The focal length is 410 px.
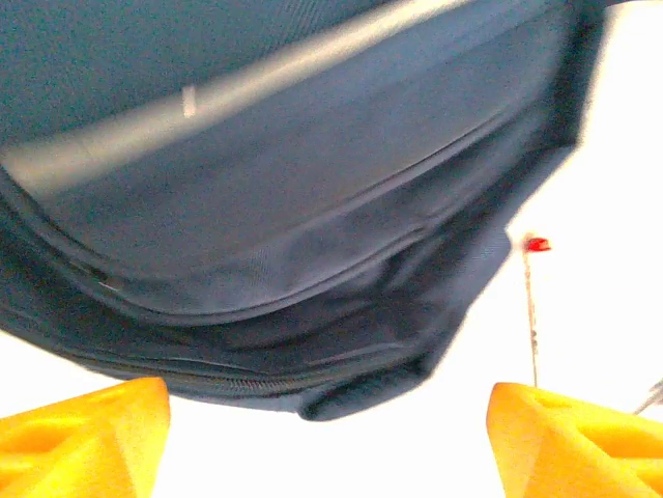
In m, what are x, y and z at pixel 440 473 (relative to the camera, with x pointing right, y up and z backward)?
(0.077, -0.147, -0.270)

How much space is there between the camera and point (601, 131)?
10.62 inches

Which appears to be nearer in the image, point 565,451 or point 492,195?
point 565,451

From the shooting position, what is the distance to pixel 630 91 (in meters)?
0.272

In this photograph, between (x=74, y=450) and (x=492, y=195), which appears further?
(x=492, y=195)

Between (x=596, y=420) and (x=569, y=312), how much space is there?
243 mm

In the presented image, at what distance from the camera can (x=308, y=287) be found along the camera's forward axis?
20.9 centimetres

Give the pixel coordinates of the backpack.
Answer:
(260, 208)

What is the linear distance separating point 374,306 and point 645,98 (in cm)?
24.0

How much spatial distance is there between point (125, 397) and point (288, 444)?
0.180 meters

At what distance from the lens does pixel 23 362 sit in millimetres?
196

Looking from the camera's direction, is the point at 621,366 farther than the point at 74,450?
Yes

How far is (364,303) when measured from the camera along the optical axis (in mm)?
228

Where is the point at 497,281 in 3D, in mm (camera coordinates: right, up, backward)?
(112, -19, -262)

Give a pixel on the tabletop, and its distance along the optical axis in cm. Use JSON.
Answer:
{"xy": [622, 156], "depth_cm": 27.7}

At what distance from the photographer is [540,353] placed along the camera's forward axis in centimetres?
27.9

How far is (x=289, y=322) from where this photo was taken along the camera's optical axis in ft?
0.713

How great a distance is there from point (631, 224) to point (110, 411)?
0.337 meters

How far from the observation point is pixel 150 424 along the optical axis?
8.6 cm
